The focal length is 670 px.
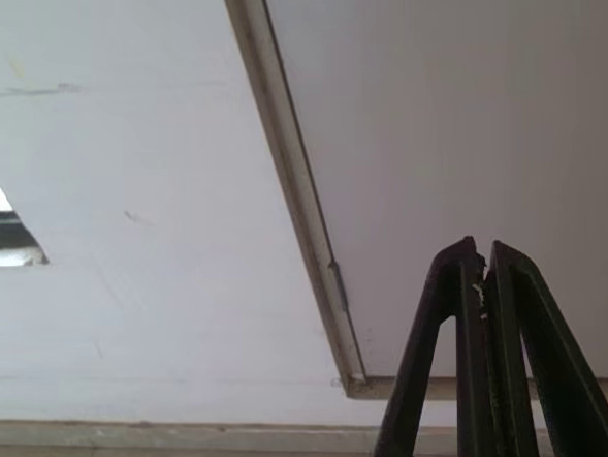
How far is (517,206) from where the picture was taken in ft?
2.96

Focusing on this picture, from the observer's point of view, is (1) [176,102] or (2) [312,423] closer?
(1) [176,102]

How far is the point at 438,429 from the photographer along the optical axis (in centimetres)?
123.6

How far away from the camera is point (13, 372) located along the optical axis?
1.39m

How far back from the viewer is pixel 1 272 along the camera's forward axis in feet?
3.86

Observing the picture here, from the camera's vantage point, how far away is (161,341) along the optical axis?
122.4 centimetres

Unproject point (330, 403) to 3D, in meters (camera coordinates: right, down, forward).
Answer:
(0.053, 0.326, 1.254)

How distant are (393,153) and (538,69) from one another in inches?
8.39

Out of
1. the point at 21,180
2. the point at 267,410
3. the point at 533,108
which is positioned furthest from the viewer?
the point at 267,410

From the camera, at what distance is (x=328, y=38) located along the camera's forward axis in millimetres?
810

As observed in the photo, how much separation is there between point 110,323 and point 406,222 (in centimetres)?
55.7

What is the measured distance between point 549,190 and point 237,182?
417 mm

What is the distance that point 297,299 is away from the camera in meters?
1.08

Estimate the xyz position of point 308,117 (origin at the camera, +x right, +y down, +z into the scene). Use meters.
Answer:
(0.010, -0.140, 0.887)

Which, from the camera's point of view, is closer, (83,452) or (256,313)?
(256,313)

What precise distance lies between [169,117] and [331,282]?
353 mm

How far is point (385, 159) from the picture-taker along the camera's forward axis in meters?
0.90

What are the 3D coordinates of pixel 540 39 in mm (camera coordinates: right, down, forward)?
(266, -212, 745)

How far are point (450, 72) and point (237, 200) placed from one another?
1.117 ft

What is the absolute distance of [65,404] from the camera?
4.704 ft

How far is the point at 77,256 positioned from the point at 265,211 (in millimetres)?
330

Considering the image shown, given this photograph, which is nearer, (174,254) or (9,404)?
(174,254)

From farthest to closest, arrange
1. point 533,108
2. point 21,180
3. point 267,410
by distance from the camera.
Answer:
point 267,410 → point 21,180 → point 533,108
